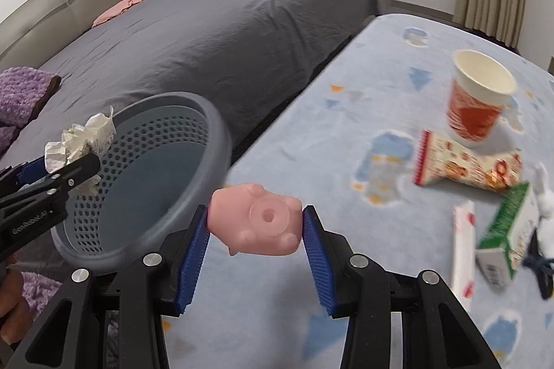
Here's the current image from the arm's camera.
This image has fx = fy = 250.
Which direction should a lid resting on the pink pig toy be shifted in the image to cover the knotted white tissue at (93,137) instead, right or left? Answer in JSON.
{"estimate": "left"}
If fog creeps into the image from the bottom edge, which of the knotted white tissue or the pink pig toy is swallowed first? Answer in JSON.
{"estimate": "the pink pig toy"}
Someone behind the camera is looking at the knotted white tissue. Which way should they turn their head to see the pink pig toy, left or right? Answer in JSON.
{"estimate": "right"}
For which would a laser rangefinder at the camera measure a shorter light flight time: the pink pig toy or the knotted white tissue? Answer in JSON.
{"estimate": "the pink pig toy"}
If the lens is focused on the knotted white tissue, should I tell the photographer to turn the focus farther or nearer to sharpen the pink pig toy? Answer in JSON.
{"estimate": "nearer"}
